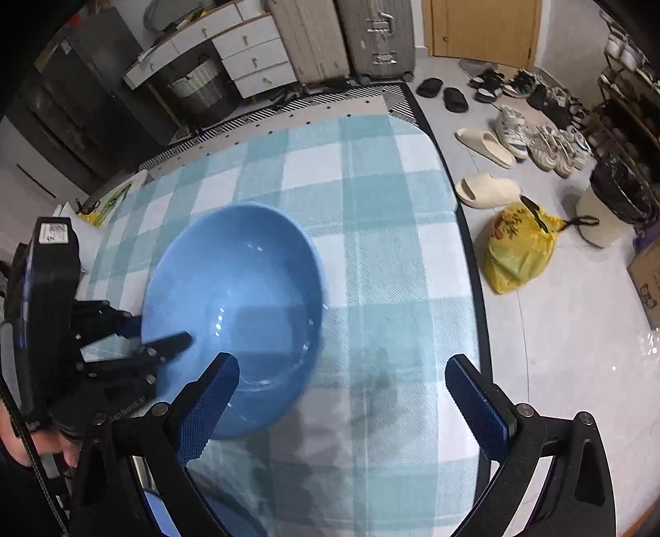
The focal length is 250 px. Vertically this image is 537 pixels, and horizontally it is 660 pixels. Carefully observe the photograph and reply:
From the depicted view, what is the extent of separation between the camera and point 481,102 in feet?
2.952

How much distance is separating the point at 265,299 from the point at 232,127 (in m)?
1.438

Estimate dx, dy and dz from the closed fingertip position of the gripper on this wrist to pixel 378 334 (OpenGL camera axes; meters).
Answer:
(0.031, -0.005, -0.084)

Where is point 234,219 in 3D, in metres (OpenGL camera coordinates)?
(-0.087, 0.054, -0.190)

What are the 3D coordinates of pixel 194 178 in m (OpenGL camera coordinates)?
(-0.250, 0.182, -0.350)

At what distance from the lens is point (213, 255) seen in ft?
0.674

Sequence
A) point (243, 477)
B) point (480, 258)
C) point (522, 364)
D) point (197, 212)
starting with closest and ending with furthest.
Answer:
point (243, 477), point (197, 212), point (522, 364), point (480, 258)

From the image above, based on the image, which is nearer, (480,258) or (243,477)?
(243,477)

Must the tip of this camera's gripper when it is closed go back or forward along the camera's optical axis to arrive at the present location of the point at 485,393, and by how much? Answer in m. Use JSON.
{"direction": "back", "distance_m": 0.055}

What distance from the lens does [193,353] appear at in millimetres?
198

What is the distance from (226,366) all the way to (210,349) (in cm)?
13.8

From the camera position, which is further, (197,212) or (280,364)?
(197,212)

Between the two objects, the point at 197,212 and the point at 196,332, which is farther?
the point at 197,212

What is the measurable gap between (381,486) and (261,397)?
13.0cm

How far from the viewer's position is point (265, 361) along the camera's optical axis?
8.29 inches

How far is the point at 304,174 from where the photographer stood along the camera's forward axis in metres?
0.293

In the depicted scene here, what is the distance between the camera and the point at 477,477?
15.3cm

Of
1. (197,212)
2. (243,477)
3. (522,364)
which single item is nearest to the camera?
(243,477)

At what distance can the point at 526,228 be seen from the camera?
0.471 m

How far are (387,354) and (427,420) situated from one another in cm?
6.8

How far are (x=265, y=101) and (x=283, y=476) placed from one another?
1707 mm

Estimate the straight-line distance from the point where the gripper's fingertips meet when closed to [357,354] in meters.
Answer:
0.086

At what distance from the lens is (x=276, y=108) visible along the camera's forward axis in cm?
112.6

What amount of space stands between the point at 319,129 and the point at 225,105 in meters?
1.436

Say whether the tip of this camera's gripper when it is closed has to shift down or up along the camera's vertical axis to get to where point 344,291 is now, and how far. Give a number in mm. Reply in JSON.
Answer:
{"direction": "up", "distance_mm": 31}

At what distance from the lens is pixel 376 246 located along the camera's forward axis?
0.241m

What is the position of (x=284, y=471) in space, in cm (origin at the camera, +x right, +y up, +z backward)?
(-5.3, -17.2, -18.5)
